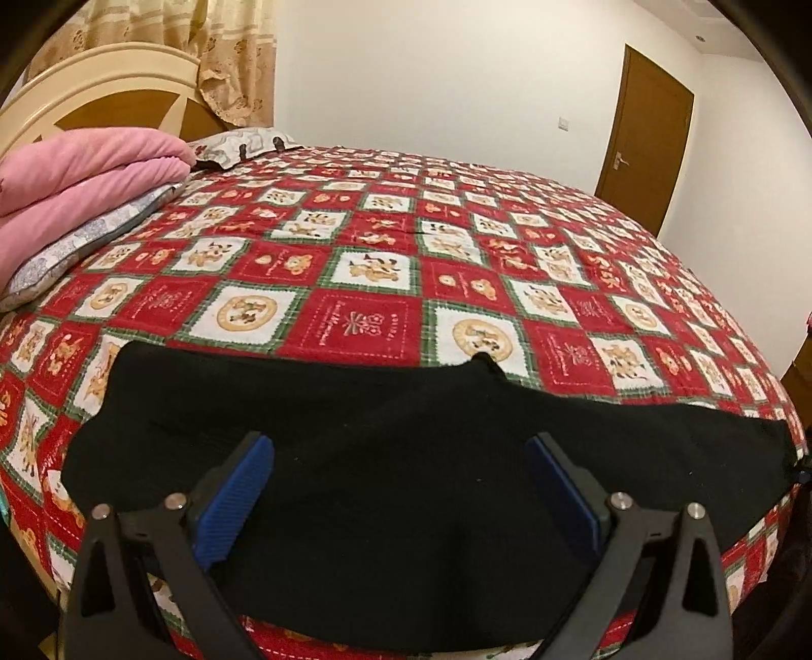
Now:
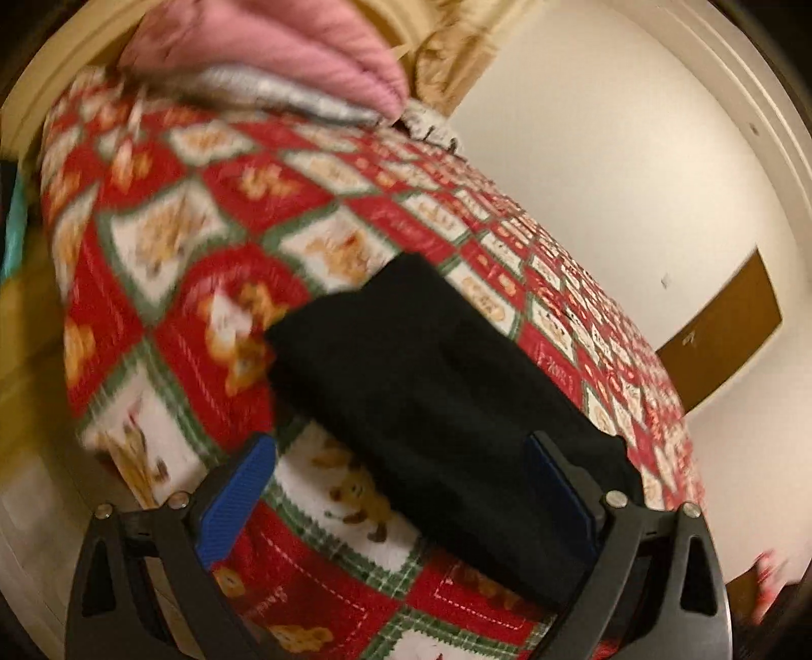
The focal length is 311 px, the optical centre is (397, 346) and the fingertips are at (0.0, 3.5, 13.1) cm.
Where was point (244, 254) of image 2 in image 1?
[58, 427]
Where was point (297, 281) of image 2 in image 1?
[83, 426]
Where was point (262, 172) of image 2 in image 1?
[59, 345]
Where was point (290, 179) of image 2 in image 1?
[75, 336]
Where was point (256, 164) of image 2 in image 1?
[56, 341]
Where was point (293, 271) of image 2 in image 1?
[80, 419]
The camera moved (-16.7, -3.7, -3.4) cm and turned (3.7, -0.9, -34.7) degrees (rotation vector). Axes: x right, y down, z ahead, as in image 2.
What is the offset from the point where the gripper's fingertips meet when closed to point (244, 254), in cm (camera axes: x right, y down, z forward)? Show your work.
In image 1: (58, 427)
Lens distortion: too large to triangulate
Depth: about 15.8 cm
Right of the camera: about -8.8 cm
Down from the camera: about -5.3 cm
From the fingertips = (right, down, depth) - fingertips = (-8.8, -5.3, 15.8) - (0.0, 3.5, 13.1) = (-8.8, -8.8, 2.7) cm
Would closing now pinch that exact spot? no
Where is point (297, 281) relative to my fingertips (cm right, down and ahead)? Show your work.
In image 1: (83, 426)
Lens distortion: too large to triangulate
Depth: about 16.9 cm
Right of the camera: about -5.7 cm
Down from the camera: about -3.7 cm
From the fingertips = (right, down, depth) - fingertips = (-5.7, -3.7, 16.9) - (0.0, 3.5, 13.1) = (-5.7, -7.2, 3.8) cm
Would closing now pinch that exact spot? no
